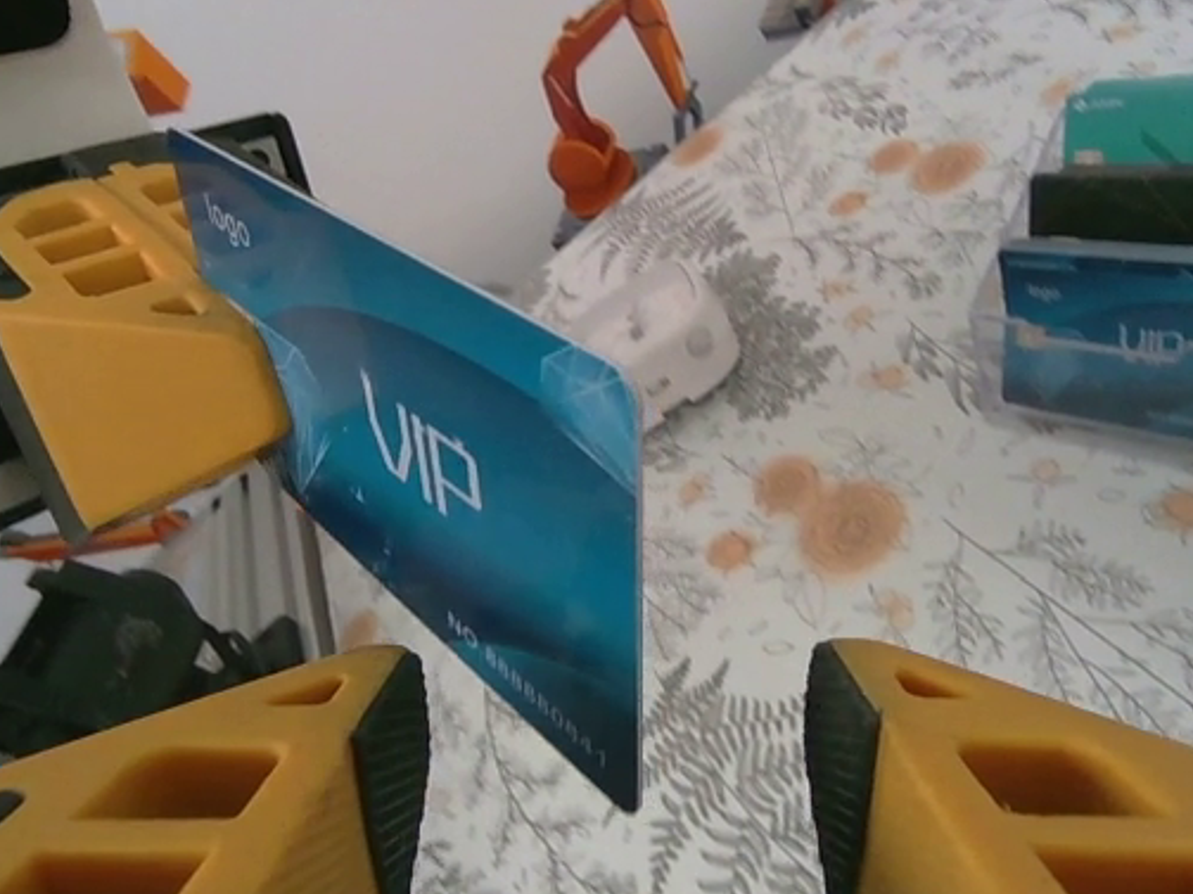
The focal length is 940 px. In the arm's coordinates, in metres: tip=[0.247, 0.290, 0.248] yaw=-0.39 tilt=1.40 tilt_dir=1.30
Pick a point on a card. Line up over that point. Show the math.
Card: at (463, 447)
Spot straight below the gripper: (617, 689)
Error right in the image ≈ -0.002 m
Error up in the image ≈ 0.013 m
Image right, in the arm's axes = (cos(yaw), sin(yaw)) = (cos(-0.39), sin(-0.39)) = (0.925, -0.380)
Image up, in the arm's axes = (-sin(yaw), cos(yaw)) = (0.380, 0.925)
Move = error right · image right + error up · image up = -0.002 · (0.925, -0.380) + 0.013 · (0.380, 0.925) = (0.003, 0.013) m
Goal = tip + move = (0.247, 0.290) + (0.003, 0.013) = (0.250, 0.303) m
Length of the move = √(0.003² + 0.013²) = 0.013 m
Lined up before the move (within 0.02 m)? 0.013 < 0.02, so yes
